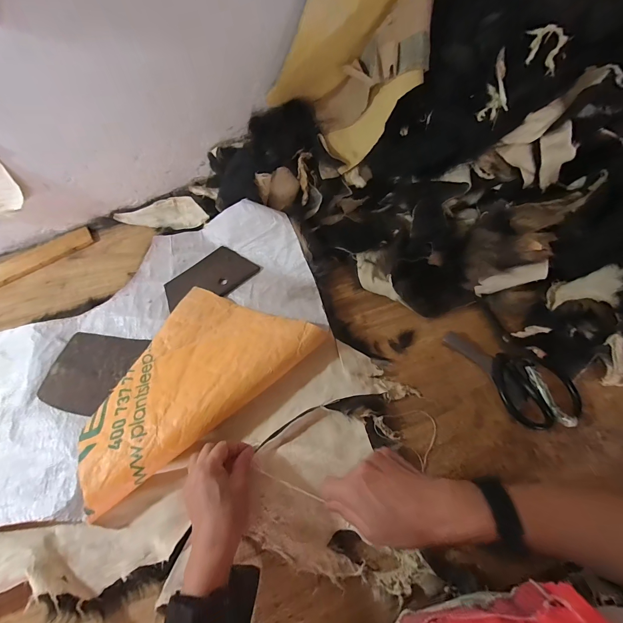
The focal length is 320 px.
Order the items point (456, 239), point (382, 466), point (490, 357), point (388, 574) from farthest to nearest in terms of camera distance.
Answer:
1. point (456, 239)
2. point (490, 357)
3. point (388, 574)
4. point (382, 466)

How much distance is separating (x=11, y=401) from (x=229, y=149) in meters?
0.542

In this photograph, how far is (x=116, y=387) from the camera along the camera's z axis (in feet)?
1.603

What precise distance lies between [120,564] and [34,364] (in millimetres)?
326

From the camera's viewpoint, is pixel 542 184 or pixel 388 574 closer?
pixel 388 574

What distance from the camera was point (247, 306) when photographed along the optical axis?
55.4 centimetres

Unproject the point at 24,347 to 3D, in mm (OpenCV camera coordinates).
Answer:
(-466, 58, 519)

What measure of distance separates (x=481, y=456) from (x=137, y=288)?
2.009ft

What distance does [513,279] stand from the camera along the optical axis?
50.1 centimetres

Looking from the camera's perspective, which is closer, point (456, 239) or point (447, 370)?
point (447, 370)

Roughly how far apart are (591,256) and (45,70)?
2.729ft

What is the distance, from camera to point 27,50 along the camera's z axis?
42.9cm

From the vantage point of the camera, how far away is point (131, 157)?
1.941 feet

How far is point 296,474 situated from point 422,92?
1.917 feet

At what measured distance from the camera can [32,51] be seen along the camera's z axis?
0.433 metres

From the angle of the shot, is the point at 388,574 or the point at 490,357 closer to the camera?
the point at 388,574

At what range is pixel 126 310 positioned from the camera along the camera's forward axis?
561mm

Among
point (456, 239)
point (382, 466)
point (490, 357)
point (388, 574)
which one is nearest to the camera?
point (382, 466)

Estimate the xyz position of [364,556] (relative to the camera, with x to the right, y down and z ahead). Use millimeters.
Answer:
(64, 298, 390)

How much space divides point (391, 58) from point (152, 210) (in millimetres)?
505

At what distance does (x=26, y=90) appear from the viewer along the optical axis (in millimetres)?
456

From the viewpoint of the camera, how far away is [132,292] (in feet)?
1.898

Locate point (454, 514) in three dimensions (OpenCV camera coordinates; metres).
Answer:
(0.131, 0.186, 0.293)
